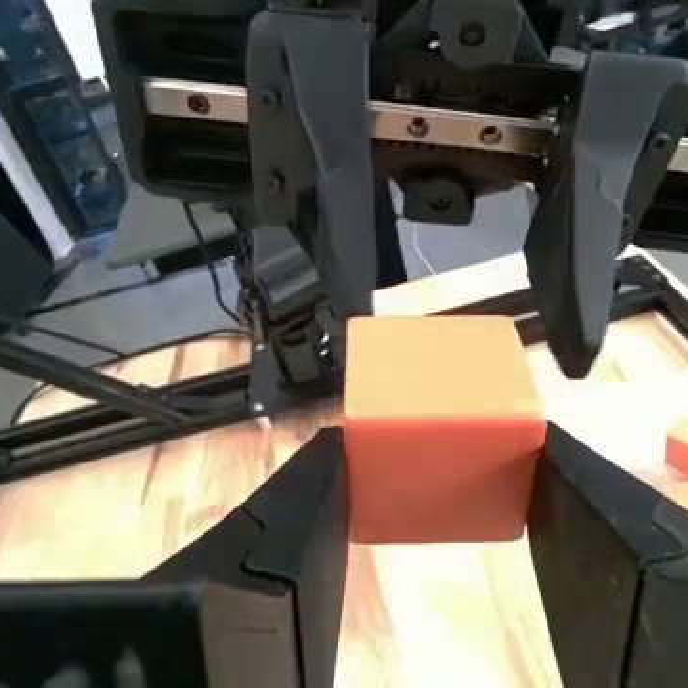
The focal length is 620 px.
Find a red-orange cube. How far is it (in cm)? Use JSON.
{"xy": [444, 411], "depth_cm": 9.3}
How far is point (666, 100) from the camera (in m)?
0.153
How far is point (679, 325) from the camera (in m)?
0.611
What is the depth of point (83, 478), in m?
0.623
